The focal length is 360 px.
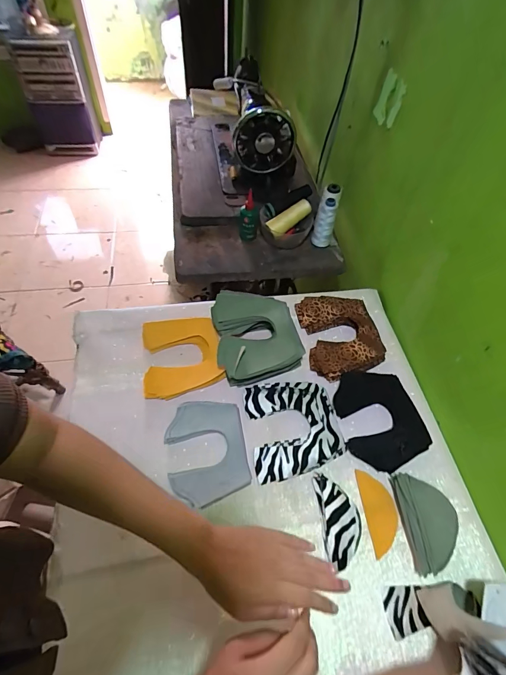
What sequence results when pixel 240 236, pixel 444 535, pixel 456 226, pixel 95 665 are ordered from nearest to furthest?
pixel 95 665, pixel 444 535, pixel 456 226, pixel 240 236

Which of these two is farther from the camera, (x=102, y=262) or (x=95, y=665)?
(x=102, y=262)

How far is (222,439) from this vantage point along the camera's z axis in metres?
0.56

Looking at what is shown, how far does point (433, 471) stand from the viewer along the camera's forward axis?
1.826 ft

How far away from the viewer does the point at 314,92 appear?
3.420ft

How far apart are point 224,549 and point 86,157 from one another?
2.57 metres

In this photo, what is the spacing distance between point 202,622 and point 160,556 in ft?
0.30

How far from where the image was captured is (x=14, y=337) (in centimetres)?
153.9

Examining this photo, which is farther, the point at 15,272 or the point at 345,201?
the point at 15,272

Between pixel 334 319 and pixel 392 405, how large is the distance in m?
0.19

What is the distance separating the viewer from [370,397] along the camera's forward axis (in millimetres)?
622

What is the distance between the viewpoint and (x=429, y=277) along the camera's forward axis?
0.62 metres

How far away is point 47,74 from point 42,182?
1.756 feet

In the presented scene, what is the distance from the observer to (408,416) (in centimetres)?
58.0

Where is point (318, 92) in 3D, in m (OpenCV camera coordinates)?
(0.188, -0.701, 1.028)

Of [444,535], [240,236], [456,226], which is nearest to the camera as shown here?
[444,535]

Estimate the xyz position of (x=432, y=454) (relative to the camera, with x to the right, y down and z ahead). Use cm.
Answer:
(28.6, 18.5, 56.9)

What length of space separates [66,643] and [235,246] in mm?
713

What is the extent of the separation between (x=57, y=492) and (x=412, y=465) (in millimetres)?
490

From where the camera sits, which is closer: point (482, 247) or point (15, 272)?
point (482, 247)

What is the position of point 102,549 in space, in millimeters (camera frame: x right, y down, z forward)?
(-200, 280, 474)

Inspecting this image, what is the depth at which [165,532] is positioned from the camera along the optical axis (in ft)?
1.17

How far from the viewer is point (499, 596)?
40.8 centimetres
